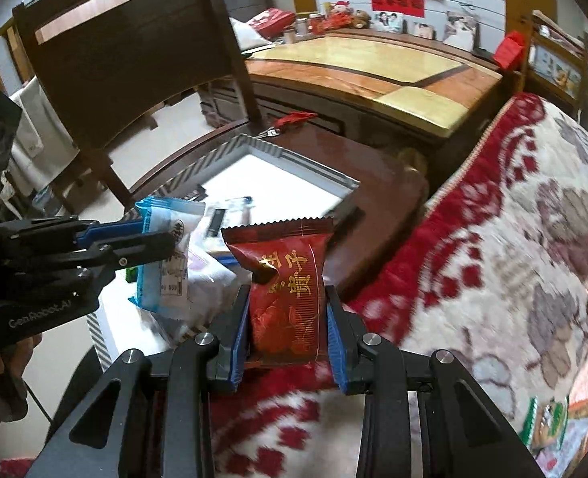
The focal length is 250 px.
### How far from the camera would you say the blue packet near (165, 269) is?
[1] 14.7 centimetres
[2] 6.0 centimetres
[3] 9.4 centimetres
1

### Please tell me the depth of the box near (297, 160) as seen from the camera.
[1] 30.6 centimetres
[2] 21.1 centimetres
1

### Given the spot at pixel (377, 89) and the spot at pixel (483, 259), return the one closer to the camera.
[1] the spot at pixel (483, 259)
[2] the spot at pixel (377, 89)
1

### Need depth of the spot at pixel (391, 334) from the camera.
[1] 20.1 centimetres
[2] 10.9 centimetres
1

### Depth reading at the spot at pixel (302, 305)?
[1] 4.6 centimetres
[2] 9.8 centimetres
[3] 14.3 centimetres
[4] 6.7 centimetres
2

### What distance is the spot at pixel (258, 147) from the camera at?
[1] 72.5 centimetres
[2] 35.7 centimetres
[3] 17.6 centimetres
2

